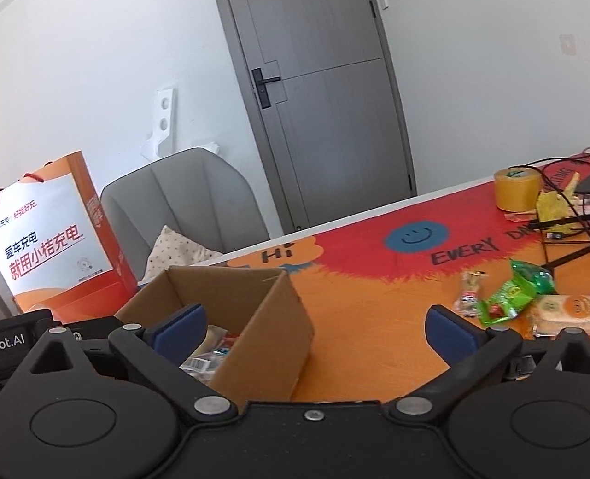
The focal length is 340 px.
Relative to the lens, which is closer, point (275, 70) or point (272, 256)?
point (272, 256)

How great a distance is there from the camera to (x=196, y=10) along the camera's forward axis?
1.58m

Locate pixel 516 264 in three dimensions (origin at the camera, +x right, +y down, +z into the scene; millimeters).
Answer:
(226, 28, 302)

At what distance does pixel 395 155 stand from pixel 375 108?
317mm

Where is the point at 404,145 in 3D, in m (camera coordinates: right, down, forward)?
(0.673, -0.576, 1.993)

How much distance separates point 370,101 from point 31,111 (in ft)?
7.24

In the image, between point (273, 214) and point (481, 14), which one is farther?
point (273, 214)

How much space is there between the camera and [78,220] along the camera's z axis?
1.448 ft

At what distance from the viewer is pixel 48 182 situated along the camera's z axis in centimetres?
40.9

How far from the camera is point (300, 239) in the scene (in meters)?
0.59

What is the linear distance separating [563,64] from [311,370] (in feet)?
2.98

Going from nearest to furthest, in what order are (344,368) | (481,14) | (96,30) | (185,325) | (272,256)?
(185,325)
(344,368)
(272,256)
(481,14)
(96,30)

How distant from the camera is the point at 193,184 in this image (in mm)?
1014

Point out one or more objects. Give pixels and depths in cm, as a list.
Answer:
- grey chair [185,206]: 101.0 cm
- green packet [516,289]: 27.6 cm
- small candy [470,293]: 31.3 cm
- box [231,289]: 33.4 cm
- round pastry packet [572,312]: 23.0 cm
- yellow tape roll [519,189]: 43.2 cm

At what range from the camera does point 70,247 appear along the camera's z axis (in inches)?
17.60

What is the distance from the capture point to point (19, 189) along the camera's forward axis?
394 mm

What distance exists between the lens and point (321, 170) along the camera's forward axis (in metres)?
2.02

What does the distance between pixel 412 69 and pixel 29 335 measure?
6.030 feet
